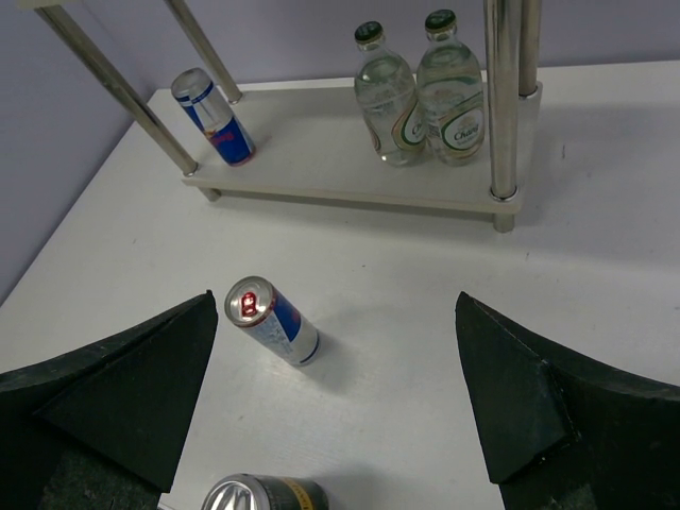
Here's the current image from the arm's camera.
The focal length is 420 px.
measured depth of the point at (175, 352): 11.6 cm
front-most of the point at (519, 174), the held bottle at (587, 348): not in this picture
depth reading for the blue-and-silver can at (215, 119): 54.4 cm
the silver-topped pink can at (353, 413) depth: silver-topped pink can not visible
